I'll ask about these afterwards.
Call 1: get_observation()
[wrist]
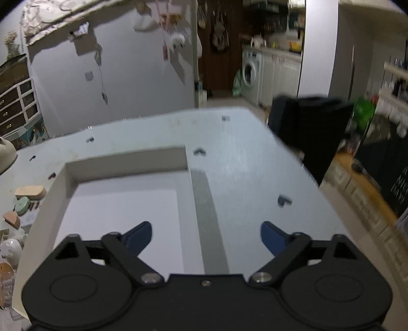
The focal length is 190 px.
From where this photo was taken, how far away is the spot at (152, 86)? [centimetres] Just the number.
104.2
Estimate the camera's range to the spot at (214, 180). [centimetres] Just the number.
35.1
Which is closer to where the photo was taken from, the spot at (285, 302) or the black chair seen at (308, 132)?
spot at (285, 302)
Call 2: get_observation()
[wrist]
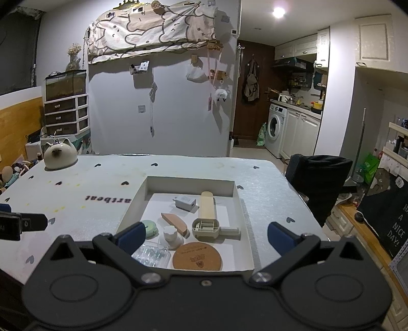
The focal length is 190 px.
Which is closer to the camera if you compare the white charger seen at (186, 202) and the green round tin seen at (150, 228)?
green round tin
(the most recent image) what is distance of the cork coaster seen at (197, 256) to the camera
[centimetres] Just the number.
36.0
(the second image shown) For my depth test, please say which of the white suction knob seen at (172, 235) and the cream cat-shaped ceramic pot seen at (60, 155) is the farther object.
cream cat-shaped ceramic pot
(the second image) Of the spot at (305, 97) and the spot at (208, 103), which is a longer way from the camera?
spot at (305, 97)
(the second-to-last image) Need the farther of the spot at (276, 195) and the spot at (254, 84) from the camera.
spot at (254, 84)
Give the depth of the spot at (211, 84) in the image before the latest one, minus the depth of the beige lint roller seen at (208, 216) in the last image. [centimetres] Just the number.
255.9
